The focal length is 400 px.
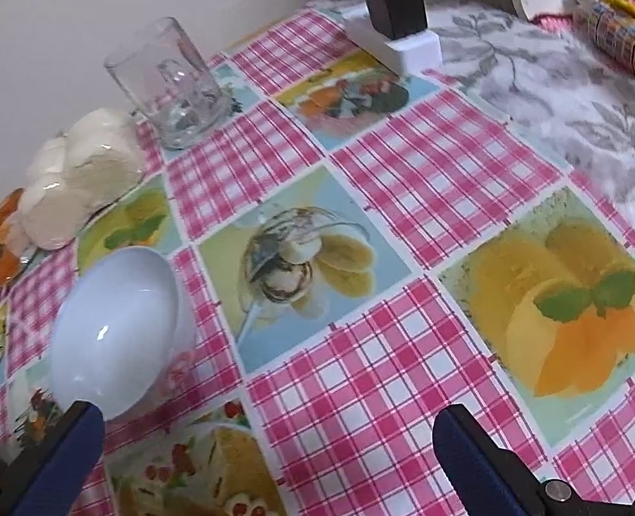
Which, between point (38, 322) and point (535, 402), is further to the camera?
point (38, 322)

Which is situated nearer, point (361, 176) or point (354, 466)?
point (354, 466)

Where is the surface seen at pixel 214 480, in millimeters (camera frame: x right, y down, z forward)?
(-55, 124, 192)

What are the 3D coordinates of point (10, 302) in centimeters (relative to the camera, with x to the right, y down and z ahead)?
(-34.4, 4.5, 34.8)

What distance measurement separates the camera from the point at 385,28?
11.93 inches

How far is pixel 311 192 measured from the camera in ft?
0.92

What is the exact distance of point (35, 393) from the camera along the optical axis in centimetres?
26.7

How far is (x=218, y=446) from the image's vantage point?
0.20m

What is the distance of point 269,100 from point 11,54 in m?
0.35

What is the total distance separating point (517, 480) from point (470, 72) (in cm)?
32.2

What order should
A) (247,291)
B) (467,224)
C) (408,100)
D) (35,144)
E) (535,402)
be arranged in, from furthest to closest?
1. (35,144)
2. (408,100)
3. (247,291)
4. (467,224)
5. (535,402)

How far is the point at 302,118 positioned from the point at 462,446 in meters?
0.29

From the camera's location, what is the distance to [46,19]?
13.41 inches

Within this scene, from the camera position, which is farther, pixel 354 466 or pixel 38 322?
pixel 38 322

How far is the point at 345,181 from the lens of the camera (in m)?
0.28

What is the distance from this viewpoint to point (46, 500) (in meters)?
0.06

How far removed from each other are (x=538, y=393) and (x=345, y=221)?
15.7 cm

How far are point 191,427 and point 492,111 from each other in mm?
305

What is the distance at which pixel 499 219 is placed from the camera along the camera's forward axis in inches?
8.79

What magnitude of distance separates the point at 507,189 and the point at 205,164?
0.807ft

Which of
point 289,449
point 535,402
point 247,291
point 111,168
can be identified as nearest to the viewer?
point 535,402

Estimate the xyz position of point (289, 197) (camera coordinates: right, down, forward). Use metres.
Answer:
(-0.019, -0.043, 0.283)

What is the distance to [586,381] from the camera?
161 millimetres
